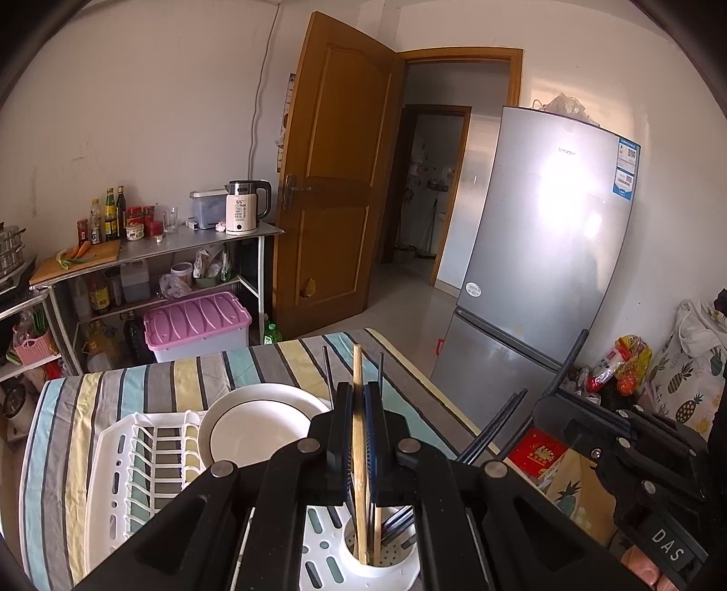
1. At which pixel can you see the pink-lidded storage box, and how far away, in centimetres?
<197, 325>, 116.0 cm
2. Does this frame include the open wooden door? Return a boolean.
True
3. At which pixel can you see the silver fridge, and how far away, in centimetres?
<540, 272>, 73.4 cm
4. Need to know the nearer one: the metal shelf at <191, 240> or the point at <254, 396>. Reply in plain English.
Closer: the point at <254, 396>
